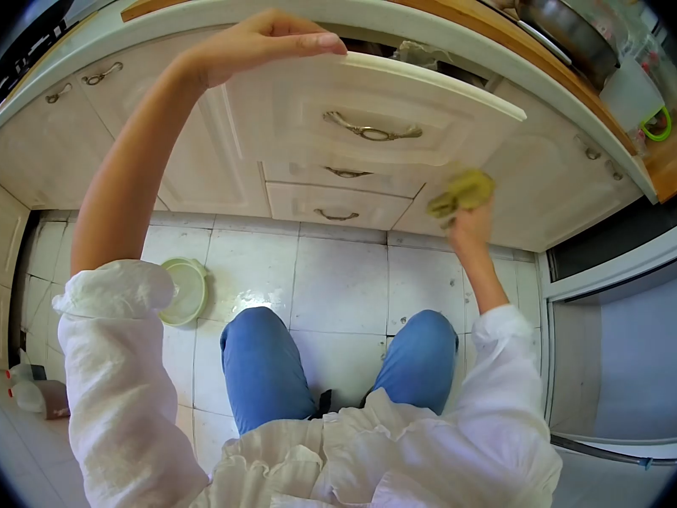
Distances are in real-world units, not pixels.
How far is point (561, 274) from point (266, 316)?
1.242 m

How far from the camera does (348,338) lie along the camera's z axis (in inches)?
29.83

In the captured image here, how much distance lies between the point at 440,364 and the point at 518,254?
0.791 metres

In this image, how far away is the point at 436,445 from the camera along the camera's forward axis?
0.656ft

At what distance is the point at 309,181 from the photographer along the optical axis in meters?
0.566

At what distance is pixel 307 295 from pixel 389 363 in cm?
35.1

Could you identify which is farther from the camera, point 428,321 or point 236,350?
point 428,321

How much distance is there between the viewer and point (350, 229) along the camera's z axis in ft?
2.830

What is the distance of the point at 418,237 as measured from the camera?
874mm

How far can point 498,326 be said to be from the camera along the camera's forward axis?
1.101 ft

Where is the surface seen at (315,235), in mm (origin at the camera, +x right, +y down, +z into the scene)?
(-75, -60, 841)

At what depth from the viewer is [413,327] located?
1.729 ft

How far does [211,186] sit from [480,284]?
645mm

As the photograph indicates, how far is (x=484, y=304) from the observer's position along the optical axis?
37.6 cm

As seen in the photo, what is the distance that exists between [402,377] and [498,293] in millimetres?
246

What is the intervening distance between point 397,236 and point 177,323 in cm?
77.6

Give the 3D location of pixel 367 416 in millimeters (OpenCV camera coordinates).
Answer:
(34, 186, 254)

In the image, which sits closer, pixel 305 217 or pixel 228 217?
pixel 305 217

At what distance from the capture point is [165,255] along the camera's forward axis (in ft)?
2.426

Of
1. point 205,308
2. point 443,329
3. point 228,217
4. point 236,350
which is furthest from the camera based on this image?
point 228,217

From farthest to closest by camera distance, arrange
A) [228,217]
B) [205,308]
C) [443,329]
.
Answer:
1. [228,217]
2. [205,308]
3. [443,329]

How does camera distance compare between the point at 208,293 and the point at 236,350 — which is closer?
the point at 236,350

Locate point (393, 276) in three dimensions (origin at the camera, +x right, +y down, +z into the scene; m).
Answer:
(0.180, 0.072, 0.835)
